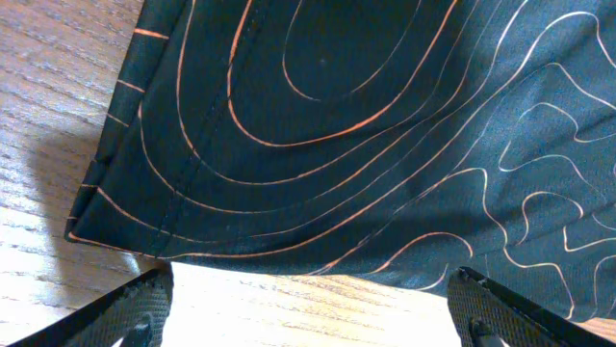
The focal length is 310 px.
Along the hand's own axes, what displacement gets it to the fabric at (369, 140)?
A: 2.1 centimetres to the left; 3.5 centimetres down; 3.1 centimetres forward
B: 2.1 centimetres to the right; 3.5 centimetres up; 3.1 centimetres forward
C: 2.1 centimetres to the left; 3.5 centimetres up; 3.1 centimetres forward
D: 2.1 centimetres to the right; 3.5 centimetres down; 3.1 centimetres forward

B

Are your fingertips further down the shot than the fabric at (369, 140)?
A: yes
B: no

A

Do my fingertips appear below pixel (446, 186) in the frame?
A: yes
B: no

A

